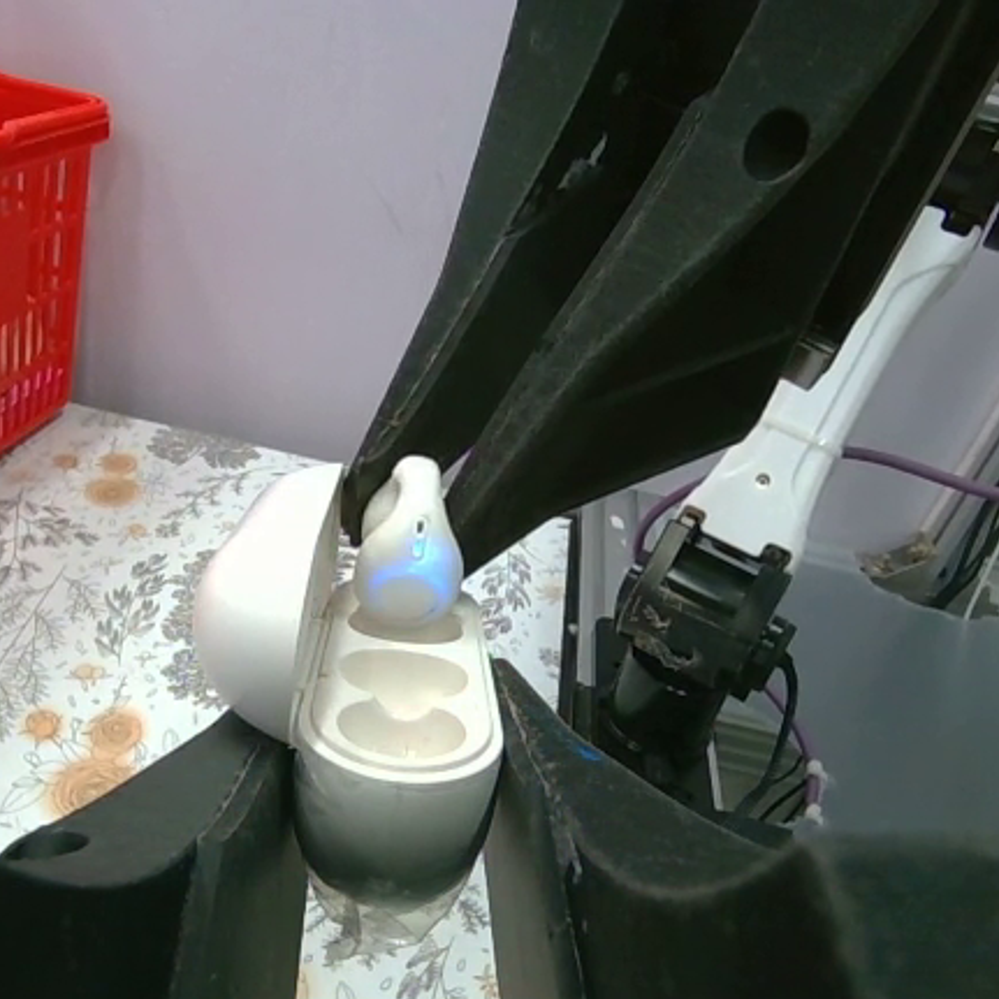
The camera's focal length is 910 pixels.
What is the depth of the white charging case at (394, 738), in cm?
11.1
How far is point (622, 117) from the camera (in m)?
0.14
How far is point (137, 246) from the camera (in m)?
0.73
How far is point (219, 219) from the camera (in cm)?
70.3
